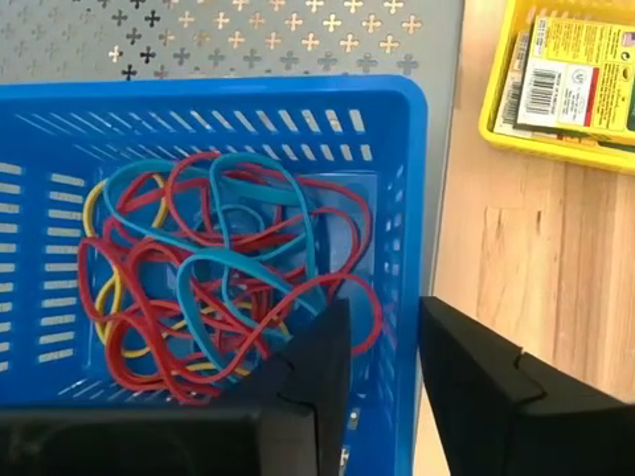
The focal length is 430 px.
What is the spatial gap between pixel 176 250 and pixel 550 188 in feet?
0.82

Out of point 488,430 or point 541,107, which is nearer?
point 488,430

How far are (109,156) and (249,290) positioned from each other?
9.2cm

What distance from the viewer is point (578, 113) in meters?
0.25

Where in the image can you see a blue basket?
(175,265)

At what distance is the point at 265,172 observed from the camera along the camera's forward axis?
0.609 feet

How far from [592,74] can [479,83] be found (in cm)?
7.4

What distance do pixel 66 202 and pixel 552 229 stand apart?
11.60 inches

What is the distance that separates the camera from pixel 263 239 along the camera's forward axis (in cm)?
18.5

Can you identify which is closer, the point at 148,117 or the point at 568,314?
the point at 148,117

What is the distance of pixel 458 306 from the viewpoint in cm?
30.1

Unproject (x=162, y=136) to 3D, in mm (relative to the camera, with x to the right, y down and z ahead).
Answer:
(-62, -41, 177)

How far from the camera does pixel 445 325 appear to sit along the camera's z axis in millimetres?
85

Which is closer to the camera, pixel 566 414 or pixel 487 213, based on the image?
pixel 566 414

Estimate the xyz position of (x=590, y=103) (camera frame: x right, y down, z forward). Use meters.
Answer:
(0.170, -0.084, 0.253)

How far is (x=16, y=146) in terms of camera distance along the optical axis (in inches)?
7.43

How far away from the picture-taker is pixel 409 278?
11.6 cm

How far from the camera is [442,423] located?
86mm
